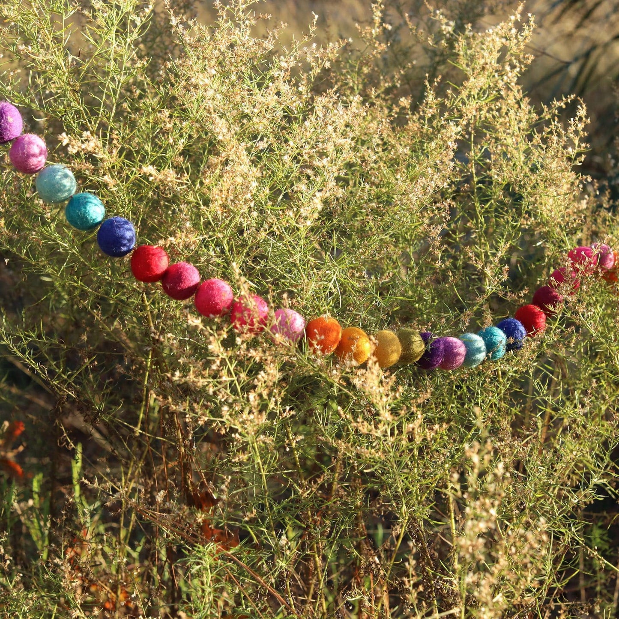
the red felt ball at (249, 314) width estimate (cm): 2.4
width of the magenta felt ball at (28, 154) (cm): 2.5
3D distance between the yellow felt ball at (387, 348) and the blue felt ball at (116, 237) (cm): 18.6
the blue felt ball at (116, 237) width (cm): 2.5
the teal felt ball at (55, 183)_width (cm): 2.5
